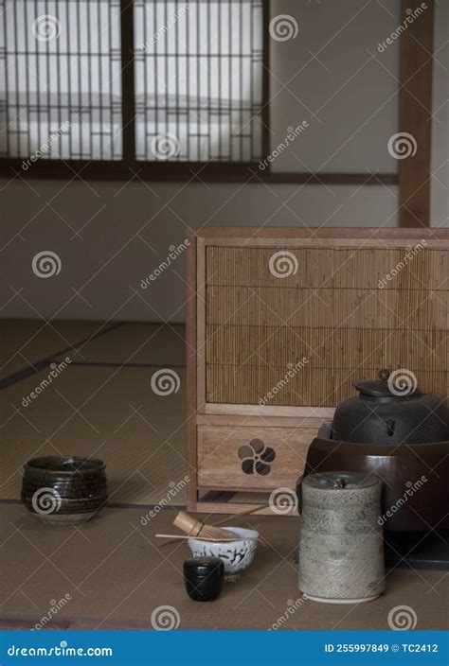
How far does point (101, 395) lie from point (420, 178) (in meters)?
2.98

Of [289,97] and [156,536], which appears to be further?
[289,97]

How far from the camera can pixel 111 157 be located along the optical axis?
7.26 m

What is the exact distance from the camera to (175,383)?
529 cm

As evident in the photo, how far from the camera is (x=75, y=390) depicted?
5.01 meters

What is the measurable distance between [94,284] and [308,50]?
2075 mm

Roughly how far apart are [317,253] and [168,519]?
2.89ft

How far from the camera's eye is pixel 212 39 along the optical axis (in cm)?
707

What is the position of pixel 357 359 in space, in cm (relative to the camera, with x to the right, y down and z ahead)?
(38, 8, 320)

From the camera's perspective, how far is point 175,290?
24.2 feet

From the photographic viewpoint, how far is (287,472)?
129 inches

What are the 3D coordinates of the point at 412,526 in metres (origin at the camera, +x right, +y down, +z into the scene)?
(0.46, 0.47, 2.69)

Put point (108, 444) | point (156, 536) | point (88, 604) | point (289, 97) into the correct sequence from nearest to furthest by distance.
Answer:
1. point (88, 604)
2. point (156, 536)
3. point (108, 444)
4. point (289, 97)

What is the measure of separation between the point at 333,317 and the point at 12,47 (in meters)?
4.80

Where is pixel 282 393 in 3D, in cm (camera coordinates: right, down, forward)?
(17, 18, 324)

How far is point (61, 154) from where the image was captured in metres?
7.34

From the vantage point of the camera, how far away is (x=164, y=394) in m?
5.04

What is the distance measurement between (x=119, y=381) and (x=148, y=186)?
2372mm

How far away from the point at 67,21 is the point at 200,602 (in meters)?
5.45

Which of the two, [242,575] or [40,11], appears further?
[40,11]

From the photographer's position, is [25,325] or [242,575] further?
[25,325]

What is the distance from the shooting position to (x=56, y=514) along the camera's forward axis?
312cm

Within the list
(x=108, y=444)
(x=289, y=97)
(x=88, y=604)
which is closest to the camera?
(x=88, y=604)
